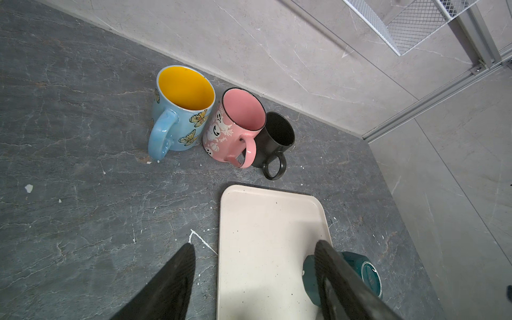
Operator: Suppose the black mug at (280, 135) and the handle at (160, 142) were aligned directly in front of the lens, one behind the other. Which would hide the other, the black mug at (280, 135) or the handle?
Robot: the handle
Operator: If each half of the frame held a separate inventory, which half's inventory, right or left, would contain the blue mug at (173, 109)?
Robot: left
Operator: In a left-right mirrored copy of the photo, which side of the handle is the black mug at (280, 135) on, left or right?
Robot: left
Operator: If the handle were dragged vertically to the bottom of the photo, would the bottom-left quarter contain it?
Robot: yes
Operator: If the handle and the black mug at (280, 135) were slid sideways until both sat on one line of sight from the camera, which would be hidden behind the other, the handle or the black mug at (280, 135)?
Robot: the black mug
